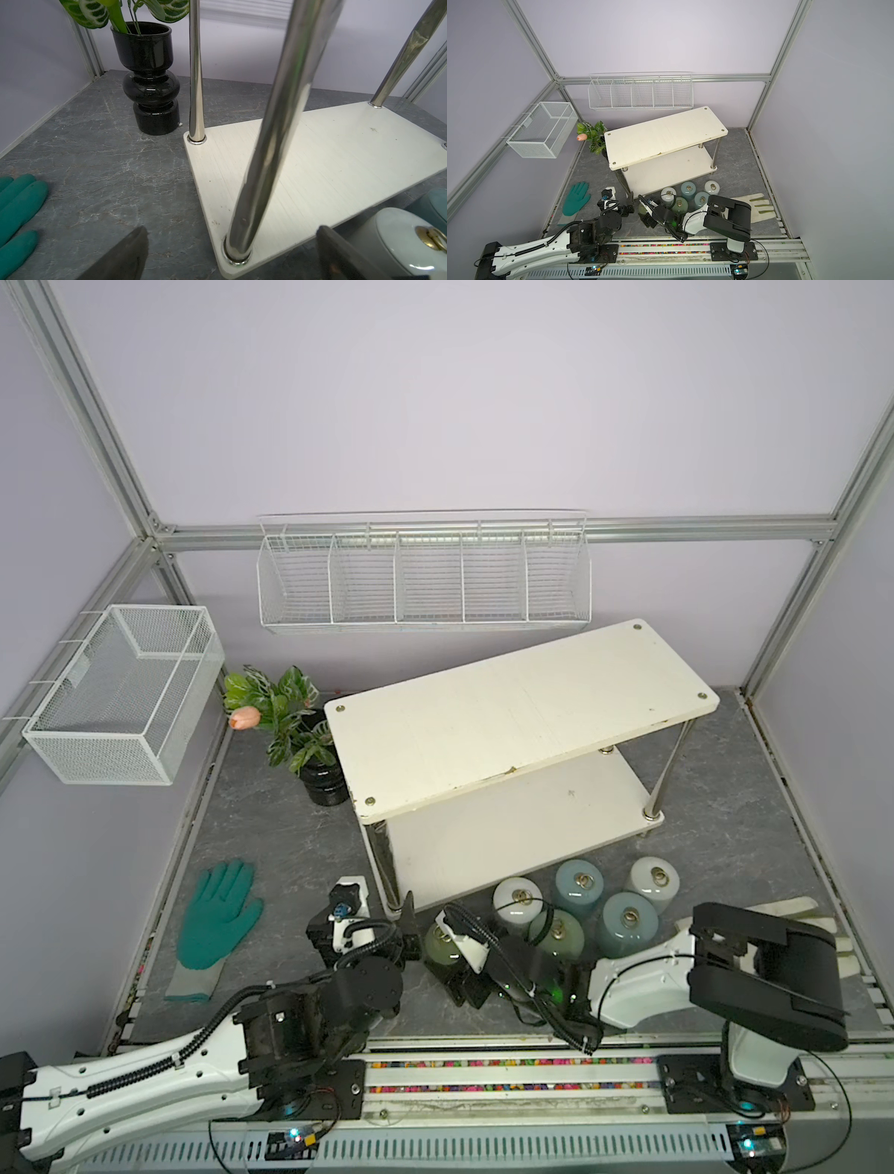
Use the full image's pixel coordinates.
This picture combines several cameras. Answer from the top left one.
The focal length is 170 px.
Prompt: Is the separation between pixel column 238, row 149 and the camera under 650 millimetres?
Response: yes

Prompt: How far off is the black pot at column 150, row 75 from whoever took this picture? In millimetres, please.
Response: Roughly 303 millimetres.

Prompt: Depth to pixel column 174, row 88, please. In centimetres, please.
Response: Around 33.3 centimetres.

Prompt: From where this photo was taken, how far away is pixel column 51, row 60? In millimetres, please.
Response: 444 millimetres.

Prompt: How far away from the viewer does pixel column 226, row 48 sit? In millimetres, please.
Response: About 569 millimetres.

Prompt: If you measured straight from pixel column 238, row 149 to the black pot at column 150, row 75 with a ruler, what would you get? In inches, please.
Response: 7.7 inches

